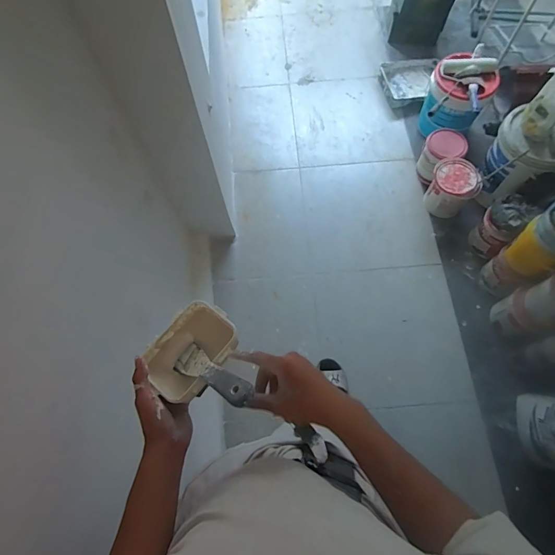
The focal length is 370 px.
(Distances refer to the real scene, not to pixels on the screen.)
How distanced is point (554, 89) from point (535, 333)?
0.879 meters

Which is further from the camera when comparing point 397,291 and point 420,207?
point 420,207

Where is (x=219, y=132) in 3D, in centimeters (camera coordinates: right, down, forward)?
(-31.4, -79.3, 204.3)

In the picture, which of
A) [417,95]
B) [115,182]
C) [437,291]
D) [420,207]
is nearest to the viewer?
[115,182]

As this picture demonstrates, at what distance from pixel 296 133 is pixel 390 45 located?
33.27 inches

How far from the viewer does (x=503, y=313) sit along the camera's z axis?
1498 millimetres

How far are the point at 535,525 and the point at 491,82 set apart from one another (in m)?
1.767

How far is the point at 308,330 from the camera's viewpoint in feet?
5.297

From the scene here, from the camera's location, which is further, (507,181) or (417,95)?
(417,95)

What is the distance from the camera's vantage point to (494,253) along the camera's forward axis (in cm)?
161.4

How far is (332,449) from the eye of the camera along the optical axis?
598 mm

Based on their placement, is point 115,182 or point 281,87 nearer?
point 115,182

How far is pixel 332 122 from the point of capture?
204.3cm

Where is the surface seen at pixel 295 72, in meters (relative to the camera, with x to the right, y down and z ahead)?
(0.105, -1.197, 2.183)

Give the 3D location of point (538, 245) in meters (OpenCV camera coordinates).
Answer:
(0.934, -0.115, 1.343)

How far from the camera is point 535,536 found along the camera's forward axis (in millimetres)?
1237

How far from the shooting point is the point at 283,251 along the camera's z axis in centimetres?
175.2

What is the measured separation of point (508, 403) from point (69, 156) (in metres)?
1.657

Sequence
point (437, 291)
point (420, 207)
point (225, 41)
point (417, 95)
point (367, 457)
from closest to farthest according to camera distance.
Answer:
point (367, 457) < point (437, 291) < point (420, 207) < point (417, 95) < point (225, 41)

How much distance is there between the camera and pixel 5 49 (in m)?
0.561

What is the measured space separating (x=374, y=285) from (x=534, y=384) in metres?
0.682

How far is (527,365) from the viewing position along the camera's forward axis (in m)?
1.399

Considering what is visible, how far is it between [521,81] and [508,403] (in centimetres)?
153.4
